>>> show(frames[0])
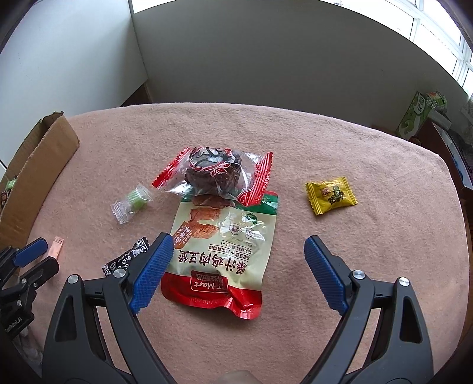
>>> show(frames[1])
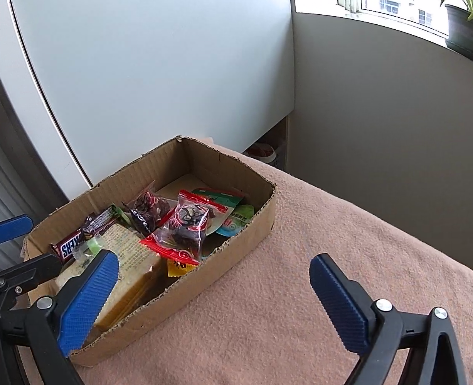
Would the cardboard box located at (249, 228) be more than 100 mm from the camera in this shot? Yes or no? Yes.
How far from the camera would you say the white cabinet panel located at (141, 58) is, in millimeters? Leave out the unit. 279
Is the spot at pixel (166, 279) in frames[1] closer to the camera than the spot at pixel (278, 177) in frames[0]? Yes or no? No.
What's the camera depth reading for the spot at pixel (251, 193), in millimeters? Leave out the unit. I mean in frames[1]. 261
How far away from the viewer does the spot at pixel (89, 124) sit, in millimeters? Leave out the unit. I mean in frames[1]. 261
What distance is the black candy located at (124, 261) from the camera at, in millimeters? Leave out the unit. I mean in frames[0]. 108
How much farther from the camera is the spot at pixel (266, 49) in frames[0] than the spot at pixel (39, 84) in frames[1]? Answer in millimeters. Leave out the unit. 280
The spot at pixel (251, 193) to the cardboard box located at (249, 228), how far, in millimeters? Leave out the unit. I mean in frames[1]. 67
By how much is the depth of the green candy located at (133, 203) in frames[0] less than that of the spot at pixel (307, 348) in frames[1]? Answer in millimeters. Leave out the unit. 36
